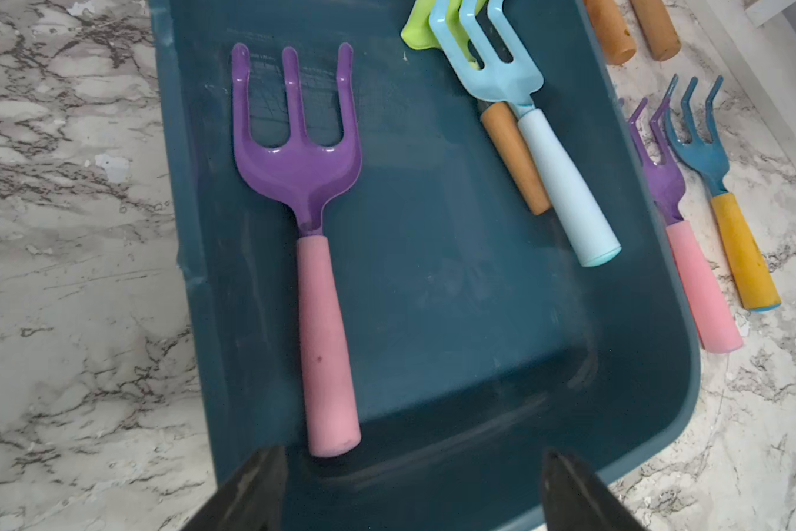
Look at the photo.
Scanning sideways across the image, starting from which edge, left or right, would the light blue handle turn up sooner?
right

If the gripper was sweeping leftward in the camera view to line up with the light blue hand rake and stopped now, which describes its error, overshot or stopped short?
overshot

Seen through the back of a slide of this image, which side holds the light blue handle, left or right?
left

